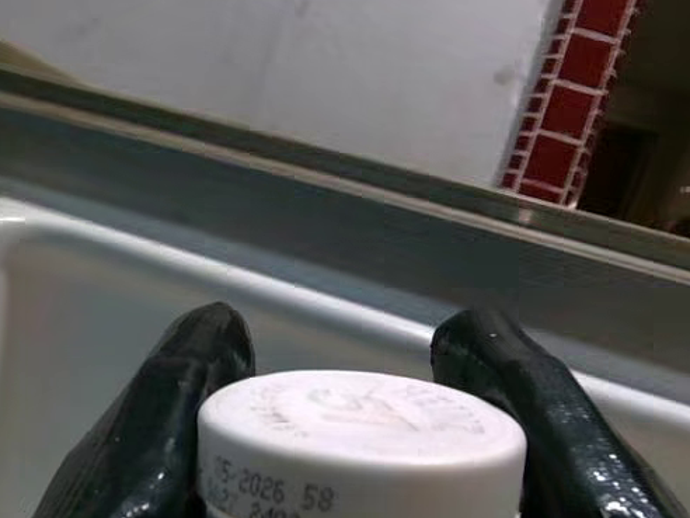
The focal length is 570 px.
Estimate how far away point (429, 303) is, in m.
0.18
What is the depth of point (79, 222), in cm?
19.0
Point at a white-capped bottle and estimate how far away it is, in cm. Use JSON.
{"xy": [361, 500], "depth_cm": 5.3}
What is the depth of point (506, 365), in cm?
7.5
